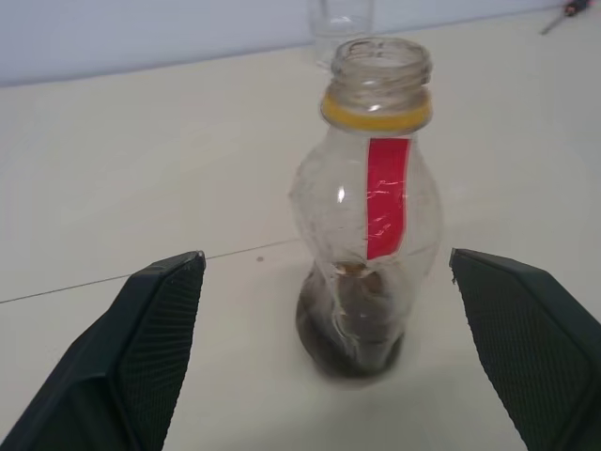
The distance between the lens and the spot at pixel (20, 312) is 0.245 meters.
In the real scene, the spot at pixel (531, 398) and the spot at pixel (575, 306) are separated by 0.019 meters, point to point.
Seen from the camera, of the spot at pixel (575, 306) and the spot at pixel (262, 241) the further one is the spot at pixel (262, 241).
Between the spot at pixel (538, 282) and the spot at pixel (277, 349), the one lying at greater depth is the spot at pixel (277, 349).
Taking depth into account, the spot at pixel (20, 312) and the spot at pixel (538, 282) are 0.294 meters apart.
